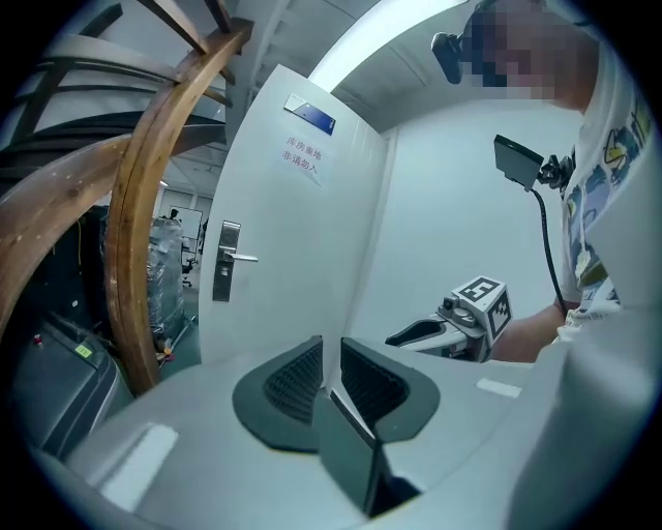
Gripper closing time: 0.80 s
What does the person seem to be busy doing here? Someone wearing a head strap seems to be operating hand-held grippers near an open door.
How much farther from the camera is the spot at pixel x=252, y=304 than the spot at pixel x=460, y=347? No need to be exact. 496 millimeters
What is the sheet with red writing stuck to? The white door
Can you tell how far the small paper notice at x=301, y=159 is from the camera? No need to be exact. 648 millimeters
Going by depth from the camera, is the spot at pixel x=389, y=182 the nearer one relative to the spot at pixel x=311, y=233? nope
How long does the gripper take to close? 0.80 s
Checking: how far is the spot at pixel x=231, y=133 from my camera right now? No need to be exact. 1461 millimeters
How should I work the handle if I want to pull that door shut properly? Grip the lever, press it down gently, and swing the door until it latches.
